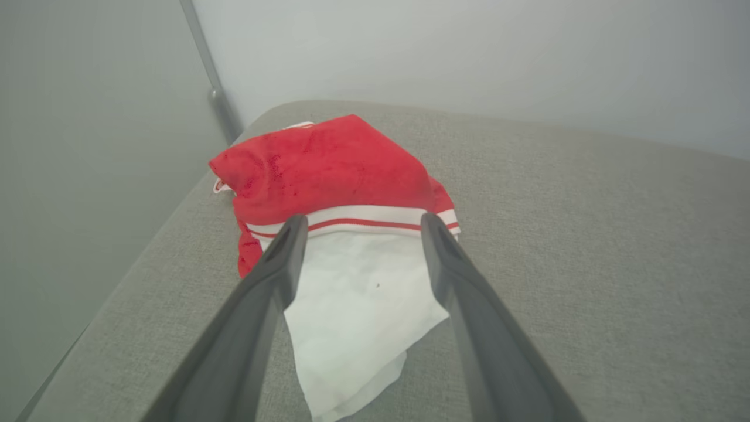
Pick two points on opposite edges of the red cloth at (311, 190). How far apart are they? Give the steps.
Physical size ~ 12.1 cm
Opposite edges: (234, 210), (420, 162)
Size in pixels = sqrt((420 - 234)**2 + (210 - 162)**2) = 192 px
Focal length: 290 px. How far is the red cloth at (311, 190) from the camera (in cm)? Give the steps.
Distance from the camera = focal length * physical size / size in pixels = 290 * 12.1 / 192 = 18.3 cm
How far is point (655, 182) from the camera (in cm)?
30.1
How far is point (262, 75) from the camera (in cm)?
63.2
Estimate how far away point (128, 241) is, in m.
0.48
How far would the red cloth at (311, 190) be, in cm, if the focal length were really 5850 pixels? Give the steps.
Distance from the camera = focal length * physical size / size in pixels = 5850 * 12.1 / 192 = 368.7 cm
